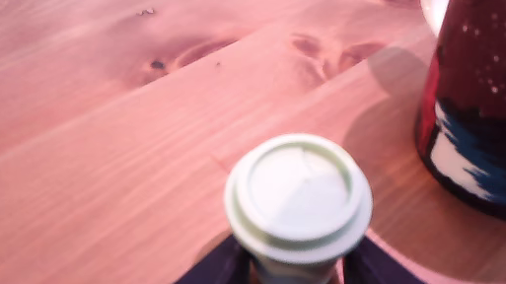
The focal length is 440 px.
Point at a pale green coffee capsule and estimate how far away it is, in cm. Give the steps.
Position in the image: (297, 211)
Opposite edges: (243, 245), (364, 175)
Size in the image = sqrt((364 - 243)**2 + (245 - 175)**2) = 140 px
Physical size ~ 3.3 cm
Distance = focal length * physical size / size in the image = 440 * 3.3 / 140 = 10.4 cm
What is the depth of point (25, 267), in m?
0.135
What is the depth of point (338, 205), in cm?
10.2
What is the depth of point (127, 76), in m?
0.191
